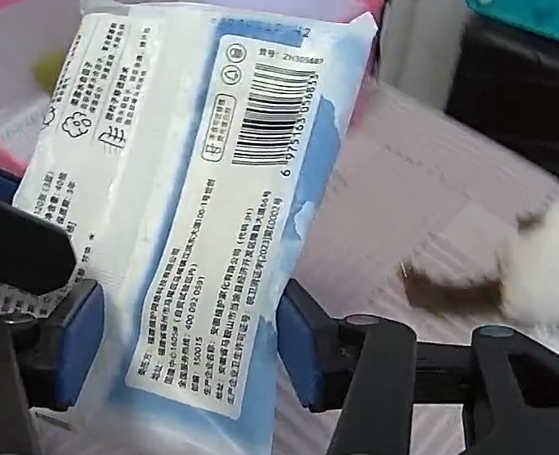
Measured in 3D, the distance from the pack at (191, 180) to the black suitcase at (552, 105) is 94.5 centimeters.
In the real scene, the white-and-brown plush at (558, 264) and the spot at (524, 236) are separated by 3.0 centimeters, point to point.
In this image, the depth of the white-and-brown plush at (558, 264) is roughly 33.1 centimeters.
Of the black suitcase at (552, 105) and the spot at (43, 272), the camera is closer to the spot at (43, 272).
